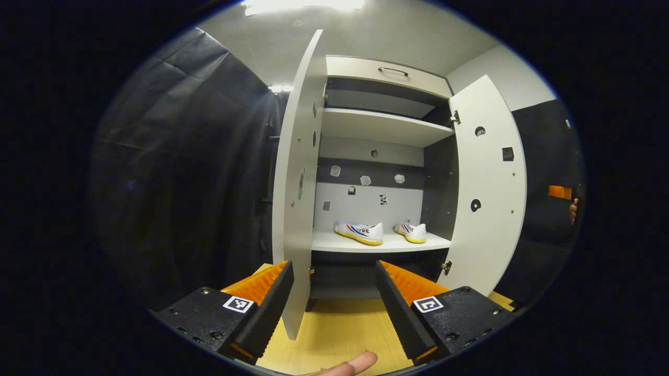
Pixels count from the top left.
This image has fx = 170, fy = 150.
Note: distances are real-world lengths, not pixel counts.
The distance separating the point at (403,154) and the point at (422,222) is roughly 35.9 cm.
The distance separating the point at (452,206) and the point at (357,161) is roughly 43.1 cm.
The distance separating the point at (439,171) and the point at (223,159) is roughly 100.4 cm.
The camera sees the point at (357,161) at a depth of 69.4 cm.
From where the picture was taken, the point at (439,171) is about 56.2 cm away.
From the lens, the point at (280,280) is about 10.6 cm away.
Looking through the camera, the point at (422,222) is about 67.1 cm away.
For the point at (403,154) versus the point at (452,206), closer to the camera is the point at (452,206).
